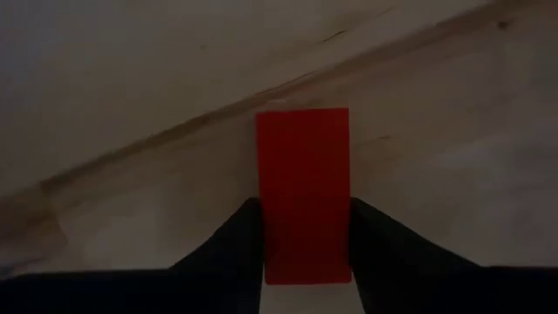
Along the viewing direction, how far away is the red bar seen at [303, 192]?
About 88 mm
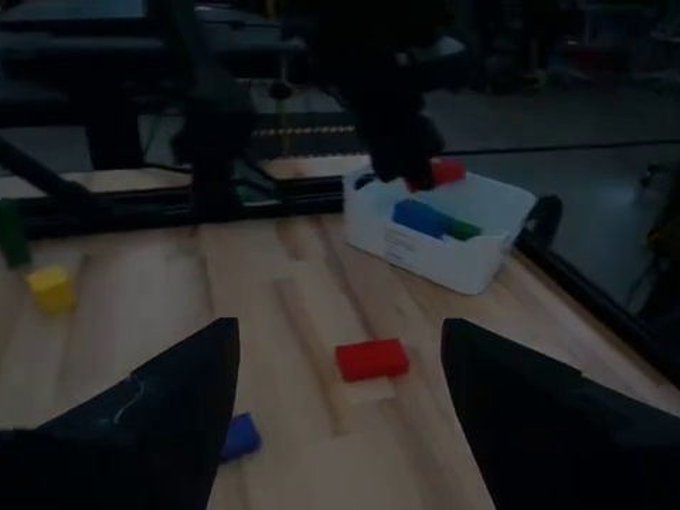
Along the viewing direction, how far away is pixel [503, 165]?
About 3078 mm
